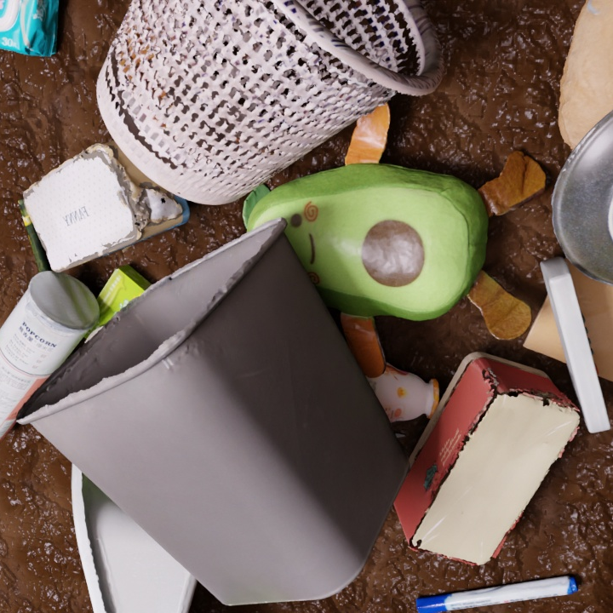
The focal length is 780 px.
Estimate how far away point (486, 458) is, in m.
0.60
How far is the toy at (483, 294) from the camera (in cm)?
63.2
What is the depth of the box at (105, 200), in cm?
68.4
